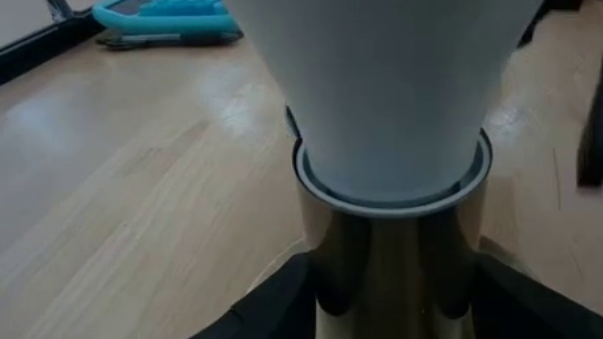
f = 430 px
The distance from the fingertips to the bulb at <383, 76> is 6.4 centimetres.
